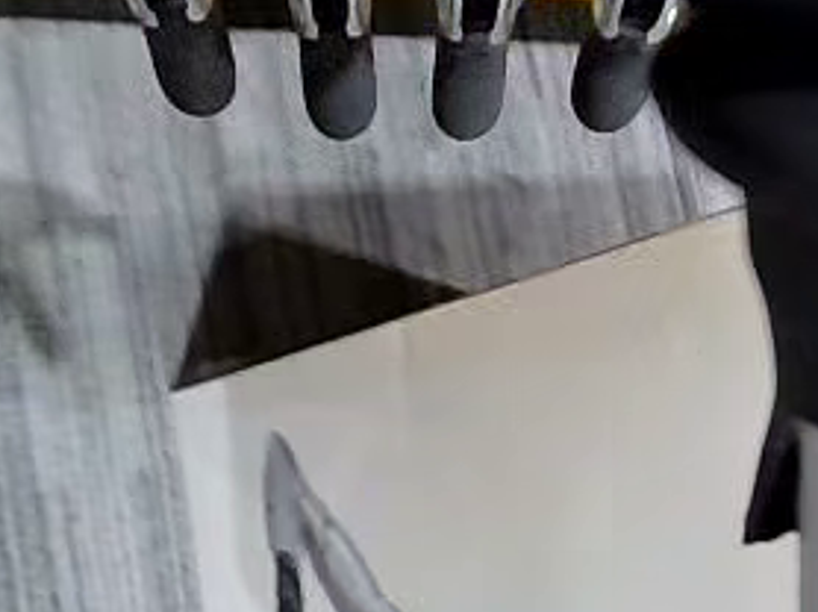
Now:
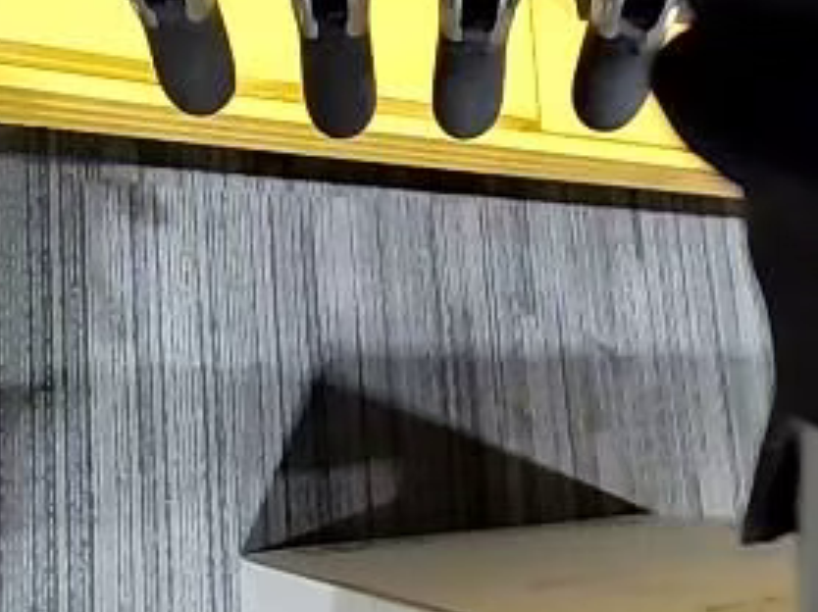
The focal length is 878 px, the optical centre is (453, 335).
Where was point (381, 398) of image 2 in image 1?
[294, 237]
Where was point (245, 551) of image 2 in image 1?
[175, 387]
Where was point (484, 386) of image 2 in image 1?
[394, 219]
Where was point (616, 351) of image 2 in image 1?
[521, 179]
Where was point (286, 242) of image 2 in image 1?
hidden
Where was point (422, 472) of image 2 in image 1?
[342, 303]
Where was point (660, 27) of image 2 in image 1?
on the gripper
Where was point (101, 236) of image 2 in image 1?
out of view
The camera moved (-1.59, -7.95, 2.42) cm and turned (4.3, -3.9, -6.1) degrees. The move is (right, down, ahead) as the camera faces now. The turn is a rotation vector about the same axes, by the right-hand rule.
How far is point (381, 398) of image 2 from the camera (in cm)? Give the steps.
Same point in image 1: (294, 237)
Lens distortion: small
Corrected for the turn = (294, 237) rotated by (-4.3, 3.9, 6.1) degrees = (363, 291)
Shift in y = 291 - 398 = -107 px
Pixels from centre = 291 - 335 = -44 px
Depth = (focal length * move down - pixels from centre * move ahead) / shift = (878 * (-7.95) - (-44) * 2.42) / (-107) = (-6980.1 - (-106.48)) / (-107) = -6873.62 / (-107) = 64.2 cm
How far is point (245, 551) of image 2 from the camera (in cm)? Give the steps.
Same point in image 1: (175, 387)
Lens distortion: small
Corrected for the turn = (175, 387) rotated by (-4.3, 3.9, 6.1) degrees = (231, 425)
Shift in y = 425 - 551 = -126 px
Pixels from centre = 425 - 335 = 90 px
Depth = (focal length * move down - pixels from centre * move ahead) / shift = (878 * (-7.95) - 90 * 2.42) / (-126) = (-6980.1 - 217.8) / (-126) = -7197.9 / (-126) = 57.1 cm
